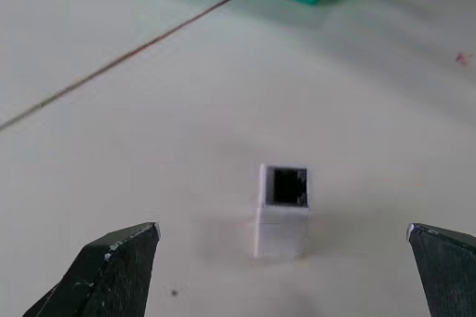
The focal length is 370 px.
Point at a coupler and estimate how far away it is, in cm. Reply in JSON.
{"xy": [284, 212], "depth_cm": 11.9}
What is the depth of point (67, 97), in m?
0.187
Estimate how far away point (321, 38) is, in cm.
21.9
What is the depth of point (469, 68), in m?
0.210
